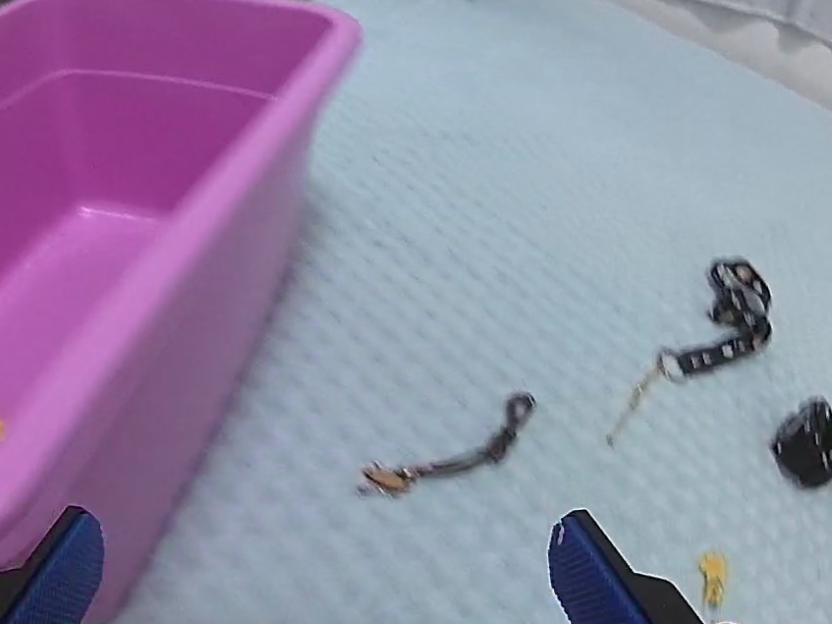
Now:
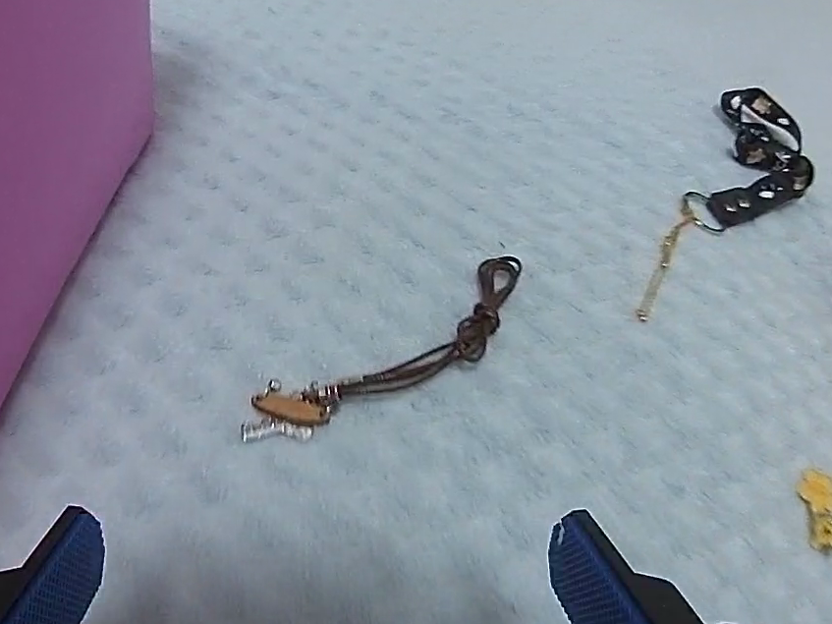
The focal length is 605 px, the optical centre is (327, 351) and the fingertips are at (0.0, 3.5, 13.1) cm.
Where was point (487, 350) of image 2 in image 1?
[506, 455]
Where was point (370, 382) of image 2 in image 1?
[434, 468]
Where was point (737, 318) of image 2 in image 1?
[679, 446]
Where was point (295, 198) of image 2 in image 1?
[392, 338]
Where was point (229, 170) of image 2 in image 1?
[347, 307]
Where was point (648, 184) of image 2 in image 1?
[637, 341]
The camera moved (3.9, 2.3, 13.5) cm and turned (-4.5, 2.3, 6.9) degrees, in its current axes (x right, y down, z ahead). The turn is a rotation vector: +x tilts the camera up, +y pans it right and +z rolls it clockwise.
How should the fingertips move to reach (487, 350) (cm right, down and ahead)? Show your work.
Match in image 1: (506, 455)
Lens distortion: too large to triangulate
Estimated depth ~ 21.7 cm
Right of the camera ~ 5.9 cm
Down from the camera ~ 0.0 cm
From the fingertips = (right, down, depth) - fingertips = (5.9, 0.0, 21.7) - (0.0, 3.5, 13.1) = (5.9, -3.5, 8.6) cm
Between the fingers? no
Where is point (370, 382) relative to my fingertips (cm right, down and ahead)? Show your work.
Match in image 1: (434, 468)
Lens distortion: too large to triangulate
Estimated depth ~ 20.4 cm
Right of the camera = (x - centre x) * depth / focal length = (370 - 327) * 20.4 / 605 = 1.4 cm
Down from the camera = (y - centre y) * depth / focal length = (382 - 351) * 20.4 / 605 = 1.0 cm
From the fingertips = (right, down, depth) - fingertips = (1.4, 1.0, 20.4) - (0.0, 3.5, 13.1) = (1.4, -2.5, 7.3) cm
Between the fingers? no
